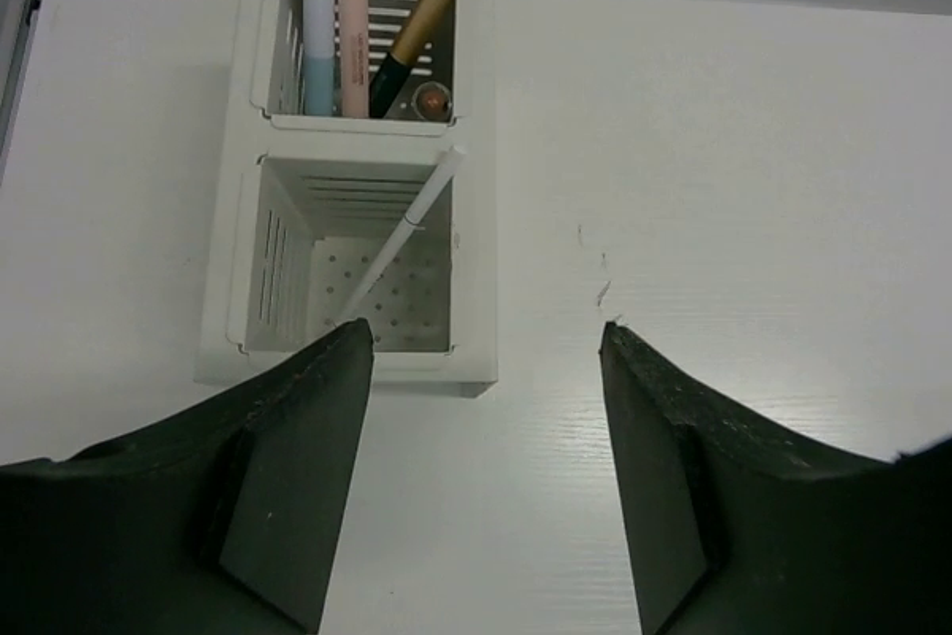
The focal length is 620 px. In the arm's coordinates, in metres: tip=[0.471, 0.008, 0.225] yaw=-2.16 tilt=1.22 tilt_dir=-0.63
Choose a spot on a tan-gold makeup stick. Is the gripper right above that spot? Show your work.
Tan-gold makeup stick: at (435, 0)
Going straight down, the gripper lands at: (473, 384)
Offset right in the picture ≈ -0.019 m
Offset up in the picture ≈ 0.167 m
Picture right, in the arm's axes = (cos(yaw), sin(yaw)) = (cos(-2.16), sin(-2.16)) = (-0.556, -0.831)
Picture up, in the arm's axes = (-sin(yaw), cos(yaw)) = (0.831, -0.556)
Move = offset right × picture right + offset up × picture up = -0.019 × (-0.556, -0.831) + 0.167 × (0.831, -0.556) = (0.149, -0.077) m
New position = tip + move = (0.471, 0.008) + (0.149, -0.077) = (0.620, -0.069) m
Distance to move = √(0.149² + (-0.077)²) = 0.168 m
Lined up (within 0.02 m)? 0.168 ≥ 0.02, so no
